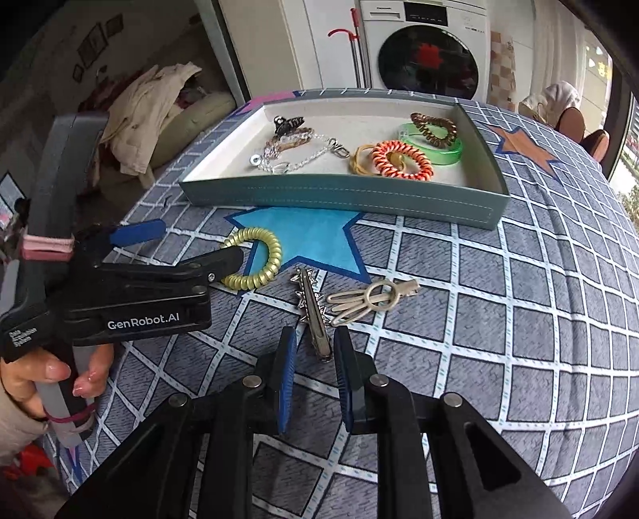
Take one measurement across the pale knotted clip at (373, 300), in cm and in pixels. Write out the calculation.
Real size: about 1.6 cm
Endpoints: (369, 285), (376, 311)
Apparent size = sqrt((376 - 369)^2 + (311 - 285)^2) = 27 px
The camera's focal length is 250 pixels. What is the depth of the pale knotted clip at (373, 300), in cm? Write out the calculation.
Distance from the camera = focal length * real size / apparent size = 250 * 1.6 / 27 = 14.8 cm
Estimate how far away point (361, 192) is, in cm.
16.4
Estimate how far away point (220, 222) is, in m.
0.209
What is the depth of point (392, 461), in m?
0.044
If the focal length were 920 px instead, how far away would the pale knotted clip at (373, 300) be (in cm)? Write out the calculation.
Distance from the camera = focal length * real size / apparent size = 920 * 1.6 / 27 = 54.5 cm
